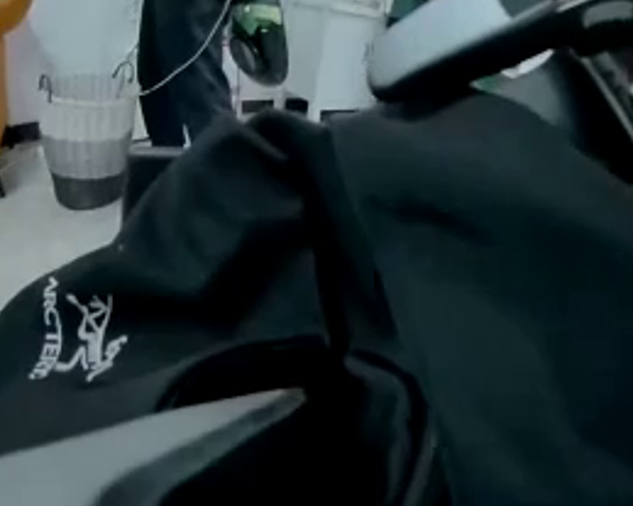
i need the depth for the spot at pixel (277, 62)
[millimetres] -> The camera is 1371 mm from the spot at pixel (277, 62).
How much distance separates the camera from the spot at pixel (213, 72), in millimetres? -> Its depth is about 1242 mm.
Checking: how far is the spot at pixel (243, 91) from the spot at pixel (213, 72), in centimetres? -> Approximately 127.7 cm.
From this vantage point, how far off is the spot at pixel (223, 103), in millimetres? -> Looks like 1295 mm.
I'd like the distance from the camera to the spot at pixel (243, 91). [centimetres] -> 243.6 cm, roughly.
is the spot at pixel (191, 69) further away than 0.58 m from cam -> Yes.
